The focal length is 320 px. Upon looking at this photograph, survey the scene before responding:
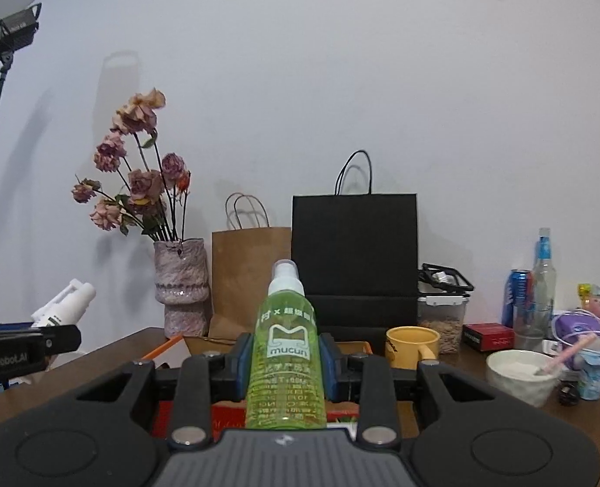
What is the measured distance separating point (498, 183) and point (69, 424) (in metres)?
0.823

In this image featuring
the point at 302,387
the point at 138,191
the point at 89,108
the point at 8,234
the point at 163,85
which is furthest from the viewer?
the point at 8,234

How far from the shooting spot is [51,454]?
36mm

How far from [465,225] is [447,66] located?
40.3 centimetres

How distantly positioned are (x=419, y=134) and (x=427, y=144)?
30mm

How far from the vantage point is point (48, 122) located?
94.3cm

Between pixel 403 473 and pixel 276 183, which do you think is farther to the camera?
pixel 276 183

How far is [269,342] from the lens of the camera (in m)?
0.126

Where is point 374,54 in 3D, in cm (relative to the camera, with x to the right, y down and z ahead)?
(19.0, -47.9, 70.5)

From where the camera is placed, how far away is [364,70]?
712 mm

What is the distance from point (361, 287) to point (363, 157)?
30.3 centimetres

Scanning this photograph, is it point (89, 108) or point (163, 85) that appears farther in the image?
point (89, 108)

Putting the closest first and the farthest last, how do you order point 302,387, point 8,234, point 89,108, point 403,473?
point 403,473 < point 302,387 < point 89,108 < point 8,234

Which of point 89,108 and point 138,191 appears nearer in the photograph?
point 138,191

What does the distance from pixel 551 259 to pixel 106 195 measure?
4.110ft

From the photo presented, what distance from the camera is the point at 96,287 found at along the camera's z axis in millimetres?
894

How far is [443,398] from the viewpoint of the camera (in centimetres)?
6.6

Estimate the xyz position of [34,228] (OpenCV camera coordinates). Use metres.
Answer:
(-1.039, -0.081, 0.962)

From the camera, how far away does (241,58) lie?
2.539ft

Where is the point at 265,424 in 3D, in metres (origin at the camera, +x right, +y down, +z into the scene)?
(-0.011, 0.059, 0.094)

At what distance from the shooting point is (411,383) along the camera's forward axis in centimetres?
8.6

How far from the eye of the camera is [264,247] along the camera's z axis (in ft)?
2.325

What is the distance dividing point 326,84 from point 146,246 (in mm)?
651
